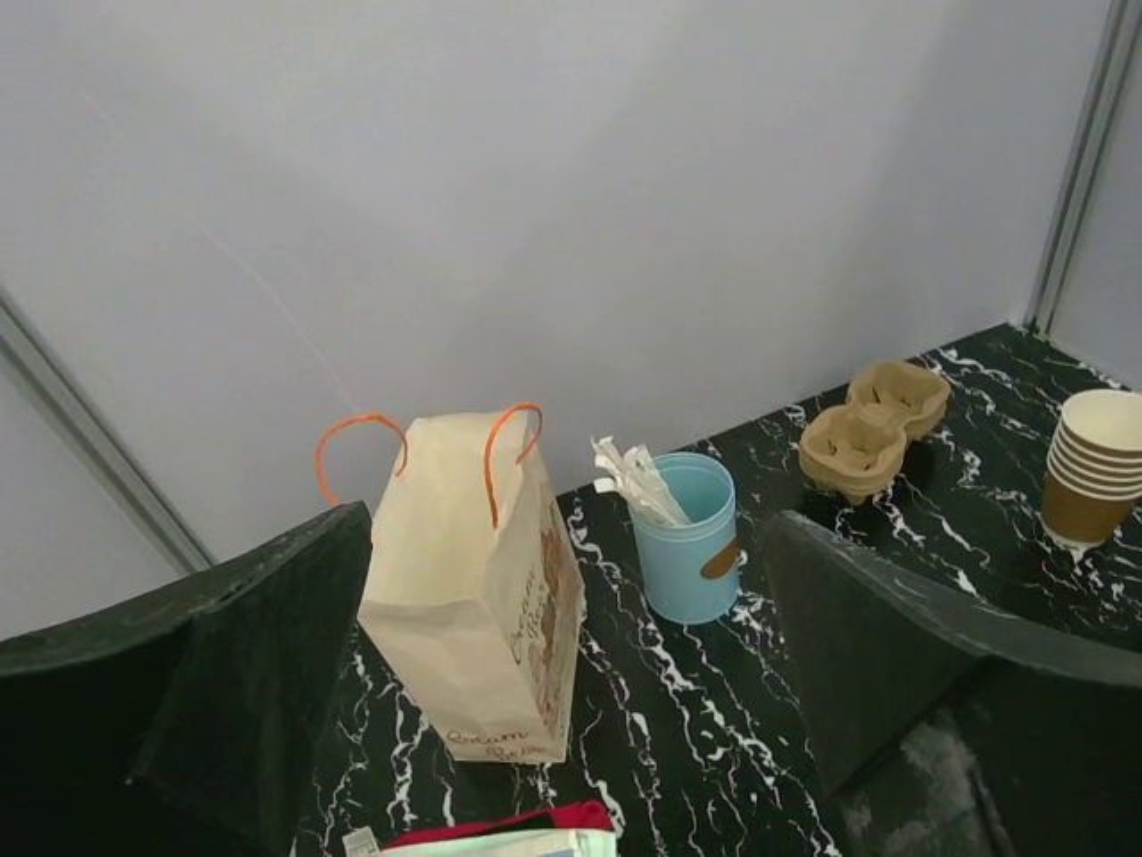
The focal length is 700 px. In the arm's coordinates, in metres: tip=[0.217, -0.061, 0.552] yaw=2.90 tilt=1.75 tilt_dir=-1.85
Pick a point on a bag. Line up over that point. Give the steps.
Bag: at (473, 606)
Where the gripper would land: below the image
Gap right in the image: about -0.123 m
Gap up in the image: about 0.205 m
Image right, in the arm's axes = (cos(yaw), sin(yaw)) = (cos(2.90), sin(2.90)) = (-0.971, 0.239)
Image up, in the arm's axes = (-sin(yaw), cos(yaw)) = (-0.239, -0.971)
Move = gap right * image right + gap up * image up = -0.123 * (-0.971, 0.239) + 0.205 * (-0.239, -0.971) = (0.070, -0.228) m
Target = tip + move = (0.217, -0.061) + (0.070, -0.228) = (0.287, -0.289) m
Length of the move = sqrt(0.070^2 + (-0.228)^2) = 0.239 m
Lined up before moving (within 0.02 m)? 0.239 >= 0.02, so no
